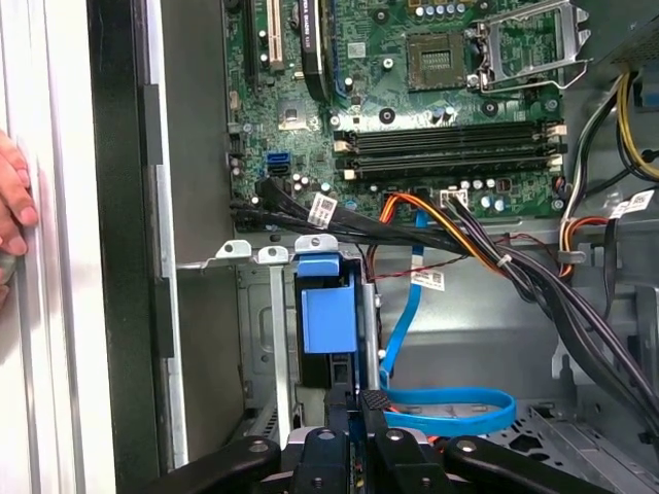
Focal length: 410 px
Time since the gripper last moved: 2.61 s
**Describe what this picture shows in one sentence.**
A black robotic gripper reaches into an open desktop computer case with a green motherboard, bundled cables and a blue plastic part, while a person's fingers rest on a pale surface at the left.

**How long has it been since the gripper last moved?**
It has been 2.61 s since the gripper last moved.

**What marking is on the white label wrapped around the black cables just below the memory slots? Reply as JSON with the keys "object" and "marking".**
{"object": "white label on the black cables", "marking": "black printed square code"}

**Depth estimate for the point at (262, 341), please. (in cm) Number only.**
32.5

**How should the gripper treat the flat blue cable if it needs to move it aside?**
Ease it aside gently without pulling hard or creasing it, so the cable and its connectors aren't damaged.

